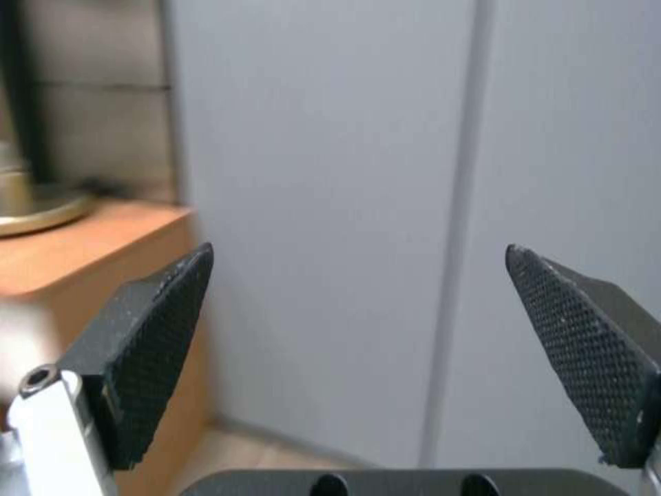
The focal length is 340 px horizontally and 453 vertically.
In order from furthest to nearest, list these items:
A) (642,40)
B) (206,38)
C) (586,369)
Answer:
(206,38) > (642,40) > (586,369)

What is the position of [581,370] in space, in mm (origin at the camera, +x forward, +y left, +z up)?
(87, -66, -24)

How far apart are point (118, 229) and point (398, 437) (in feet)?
1.933

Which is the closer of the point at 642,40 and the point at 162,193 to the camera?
the point at 642,40

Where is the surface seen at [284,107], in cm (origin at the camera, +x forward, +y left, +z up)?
(53.9, 7.6, 17.0)

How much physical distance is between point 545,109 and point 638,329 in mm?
436

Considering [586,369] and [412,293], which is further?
[412,293]

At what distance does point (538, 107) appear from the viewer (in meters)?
0.432

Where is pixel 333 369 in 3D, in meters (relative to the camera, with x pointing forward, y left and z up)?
(0.663, -0.005, -0.181)

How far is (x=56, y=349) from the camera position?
1.433ft

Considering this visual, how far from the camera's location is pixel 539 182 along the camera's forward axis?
45.4cm

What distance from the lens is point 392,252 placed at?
0.552 m

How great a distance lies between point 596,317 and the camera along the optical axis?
0.081 metres

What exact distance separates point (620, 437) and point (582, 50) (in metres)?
0.460

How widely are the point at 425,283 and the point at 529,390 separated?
0.216m

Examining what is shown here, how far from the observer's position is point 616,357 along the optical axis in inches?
2.98

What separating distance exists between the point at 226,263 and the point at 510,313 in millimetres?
516

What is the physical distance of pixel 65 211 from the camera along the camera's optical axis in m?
0.571

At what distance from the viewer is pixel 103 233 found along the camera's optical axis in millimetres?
547

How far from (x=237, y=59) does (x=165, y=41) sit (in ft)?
0.463

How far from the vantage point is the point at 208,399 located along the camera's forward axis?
76.5 cm

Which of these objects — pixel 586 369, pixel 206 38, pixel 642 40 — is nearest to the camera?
pixel 586 369

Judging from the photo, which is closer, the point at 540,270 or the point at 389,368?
the point at 540,270
